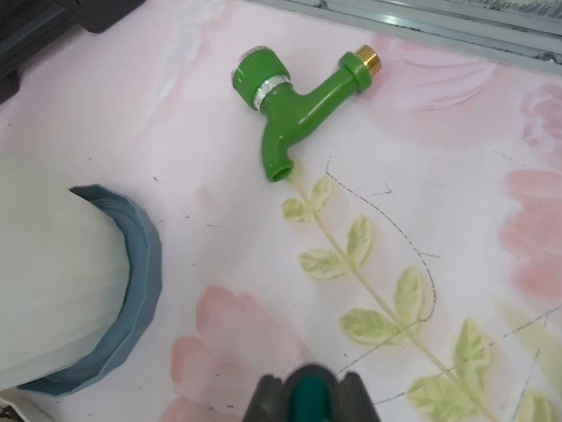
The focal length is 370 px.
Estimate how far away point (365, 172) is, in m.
0.247
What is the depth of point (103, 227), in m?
0.252
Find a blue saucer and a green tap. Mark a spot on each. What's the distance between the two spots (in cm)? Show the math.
Blue saucer: at (73, 378), depth: about 24.8 cm
Green tap: at (294, 113), depth: about 25.2 cm
Difference across the image: about 22.6 cm
Depth difference = 25.2 - 24.8 = 0.4 cm
Distance = sqrt(difference across the image^2 + depth difference^2) = sqrt(22.6^2 + 0.4^2) = 22.6 cm
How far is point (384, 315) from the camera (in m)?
0.217
